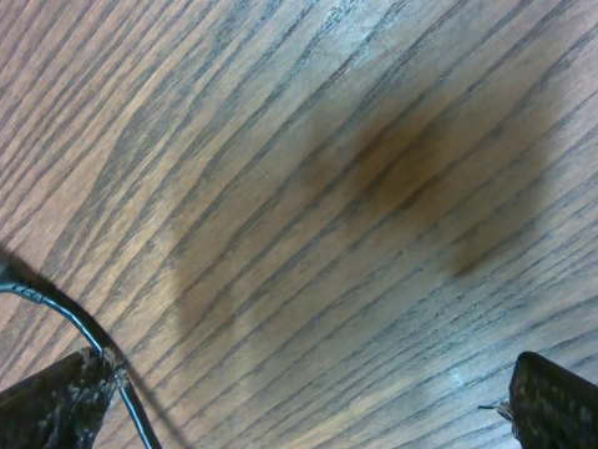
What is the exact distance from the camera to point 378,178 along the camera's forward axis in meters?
0.12

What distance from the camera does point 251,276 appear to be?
5.31 inches

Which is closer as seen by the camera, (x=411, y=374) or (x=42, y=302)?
(x=411, y=374)

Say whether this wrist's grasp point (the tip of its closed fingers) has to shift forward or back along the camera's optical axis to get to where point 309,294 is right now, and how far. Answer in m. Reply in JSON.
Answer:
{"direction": "forward", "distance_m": 0.037}

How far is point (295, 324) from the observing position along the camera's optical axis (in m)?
0.14

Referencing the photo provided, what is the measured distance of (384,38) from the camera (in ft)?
0.35

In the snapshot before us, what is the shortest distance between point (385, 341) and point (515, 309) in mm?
41

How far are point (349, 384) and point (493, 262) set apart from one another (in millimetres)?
63

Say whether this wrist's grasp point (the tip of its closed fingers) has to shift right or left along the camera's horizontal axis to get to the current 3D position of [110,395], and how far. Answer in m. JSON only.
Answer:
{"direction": "left", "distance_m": 0.049}

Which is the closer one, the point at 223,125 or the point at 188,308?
the point at 223,125

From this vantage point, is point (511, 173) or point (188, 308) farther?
point (188, 308)

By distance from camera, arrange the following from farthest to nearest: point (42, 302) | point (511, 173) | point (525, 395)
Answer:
point (42, 302)
point (511, 173)
point (525, 395)

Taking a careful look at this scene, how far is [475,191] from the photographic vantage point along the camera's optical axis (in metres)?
0.11

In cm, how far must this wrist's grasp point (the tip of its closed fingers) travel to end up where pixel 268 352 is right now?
5.0

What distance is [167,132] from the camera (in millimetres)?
127

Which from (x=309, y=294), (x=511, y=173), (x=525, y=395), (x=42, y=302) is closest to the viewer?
(x=525, y=395)

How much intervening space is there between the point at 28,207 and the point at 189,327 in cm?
7.1

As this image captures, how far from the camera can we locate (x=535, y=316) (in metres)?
0.12

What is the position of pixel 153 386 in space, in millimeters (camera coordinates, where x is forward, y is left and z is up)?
(156, 55, -62)

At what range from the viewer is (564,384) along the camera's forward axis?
7.5cm

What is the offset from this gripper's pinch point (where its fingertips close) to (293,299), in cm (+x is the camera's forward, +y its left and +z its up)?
(3.9, 0.6, 1.0)

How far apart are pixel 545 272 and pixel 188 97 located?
11.7cm

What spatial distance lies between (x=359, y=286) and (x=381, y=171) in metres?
0.04

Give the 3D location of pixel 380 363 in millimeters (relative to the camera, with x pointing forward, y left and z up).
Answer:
(133, -27, -46)

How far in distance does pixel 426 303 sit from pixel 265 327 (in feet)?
0.18

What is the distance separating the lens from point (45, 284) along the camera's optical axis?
0.506ft

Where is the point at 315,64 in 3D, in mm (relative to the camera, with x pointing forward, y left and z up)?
(113, -5, 45)
